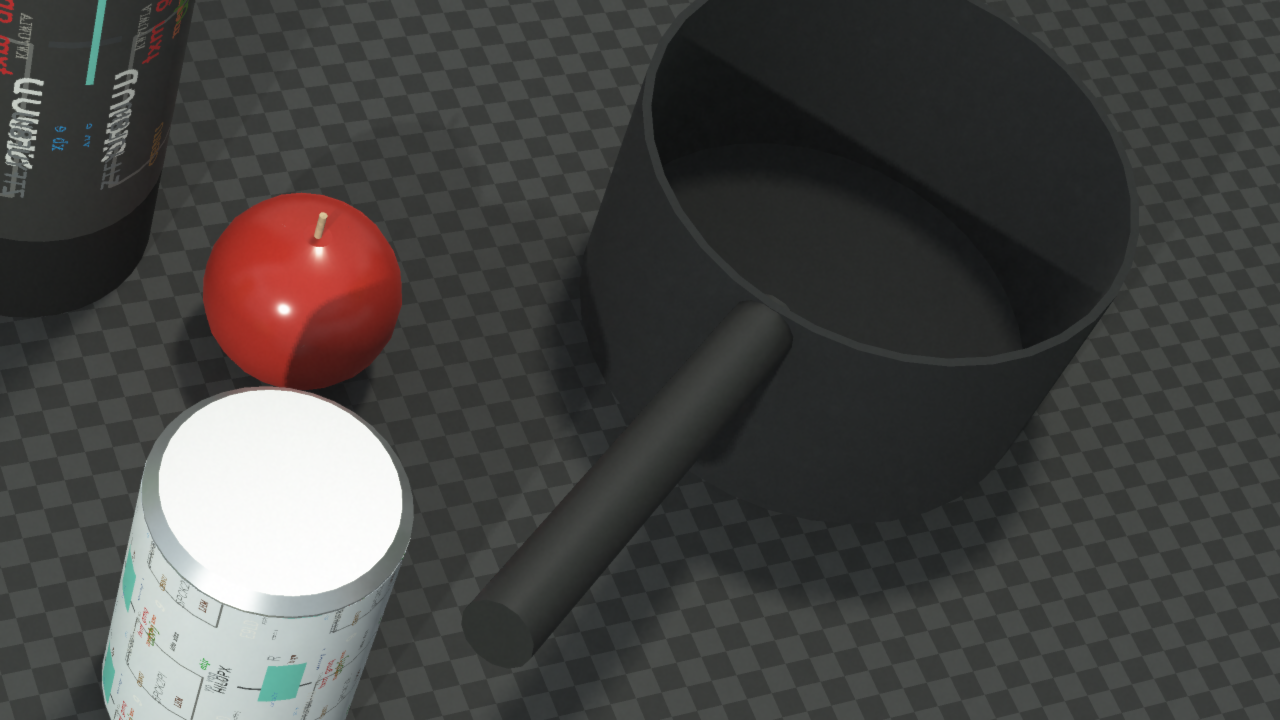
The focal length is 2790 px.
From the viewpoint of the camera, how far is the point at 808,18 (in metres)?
0.971

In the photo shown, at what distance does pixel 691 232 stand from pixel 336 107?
0.178 metres

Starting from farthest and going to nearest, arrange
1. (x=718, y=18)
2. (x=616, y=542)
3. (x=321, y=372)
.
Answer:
(x=718, y=18) → (x=321, y=372) → (x=616, y=542)

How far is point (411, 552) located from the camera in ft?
2.901

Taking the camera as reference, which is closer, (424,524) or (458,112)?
(424,524)

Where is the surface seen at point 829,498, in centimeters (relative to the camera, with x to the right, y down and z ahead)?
(6.2, 4.6, 92.1)

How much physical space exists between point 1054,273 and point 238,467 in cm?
34.2

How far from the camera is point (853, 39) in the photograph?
3.224ft

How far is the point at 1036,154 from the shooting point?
97.7 cm

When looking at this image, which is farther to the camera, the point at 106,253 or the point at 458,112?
the point at 458,112

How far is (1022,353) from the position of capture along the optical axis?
34.31 inches

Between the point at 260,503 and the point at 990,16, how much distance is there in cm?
34.4

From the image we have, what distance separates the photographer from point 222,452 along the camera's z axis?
0.756 meters

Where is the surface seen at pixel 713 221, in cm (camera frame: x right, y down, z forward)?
(2.6, -4.9, 99.4)

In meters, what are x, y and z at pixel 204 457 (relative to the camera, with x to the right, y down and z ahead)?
(-0.117, 0.026, 0.753)

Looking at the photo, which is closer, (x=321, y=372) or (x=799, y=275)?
(x=321, y=372)

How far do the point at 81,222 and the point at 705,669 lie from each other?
0.241 meters

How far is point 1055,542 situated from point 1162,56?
25.1 cm

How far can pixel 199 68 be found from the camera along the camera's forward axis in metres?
0.979

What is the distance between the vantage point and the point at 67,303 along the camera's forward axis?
90.0 centimetres

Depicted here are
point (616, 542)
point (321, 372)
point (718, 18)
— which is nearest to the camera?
point (616, 542)

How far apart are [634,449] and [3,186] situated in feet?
0.700

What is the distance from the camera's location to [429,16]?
1022mm
